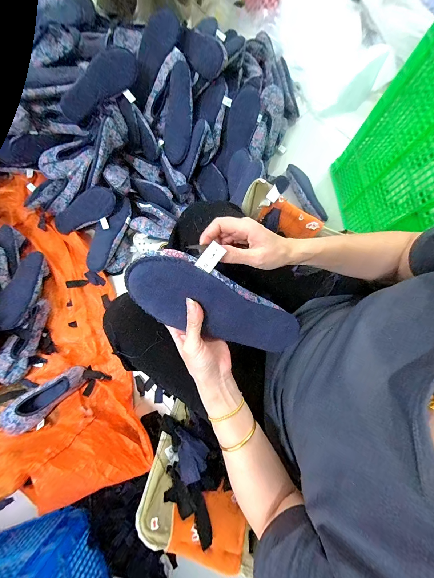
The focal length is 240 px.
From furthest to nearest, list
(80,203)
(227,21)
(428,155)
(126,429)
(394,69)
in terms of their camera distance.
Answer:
(227,21) → (394,69) → (80,203) → (126,429) → (428,155)

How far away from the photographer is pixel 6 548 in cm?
60.8

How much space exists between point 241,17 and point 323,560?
1.859 metres

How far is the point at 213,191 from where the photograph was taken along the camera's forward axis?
858 mm

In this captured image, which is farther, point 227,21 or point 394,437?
point 227,21

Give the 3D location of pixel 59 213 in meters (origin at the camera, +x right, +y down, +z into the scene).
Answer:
(-0.548, -0.262, 0.839)

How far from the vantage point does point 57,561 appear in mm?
551

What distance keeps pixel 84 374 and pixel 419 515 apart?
0.797 m

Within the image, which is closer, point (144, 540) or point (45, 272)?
point (144, 540)

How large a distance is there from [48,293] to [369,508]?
93.6 centimetres

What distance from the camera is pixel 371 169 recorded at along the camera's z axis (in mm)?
750

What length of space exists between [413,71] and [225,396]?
2.749 ft

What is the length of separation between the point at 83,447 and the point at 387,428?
69.2cm

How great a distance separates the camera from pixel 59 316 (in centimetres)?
79.7

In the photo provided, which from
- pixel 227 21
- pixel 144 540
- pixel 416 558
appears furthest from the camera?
pixel 227 21

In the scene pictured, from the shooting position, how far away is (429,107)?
1.802 ft

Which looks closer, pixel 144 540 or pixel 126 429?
pixel 144 540

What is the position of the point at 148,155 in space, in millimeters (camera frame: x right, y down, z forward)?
(-238, -464, 841)

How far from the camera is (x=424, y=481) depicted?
0.155 m

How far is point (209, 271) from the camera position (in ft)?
0.928

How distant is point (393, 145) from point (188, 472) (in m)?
0.909

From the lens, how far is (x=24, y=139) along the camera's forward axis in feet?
2.612

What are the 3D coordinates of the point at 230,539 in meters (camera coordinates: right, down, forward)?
(0.022, 0.410, 0.395)
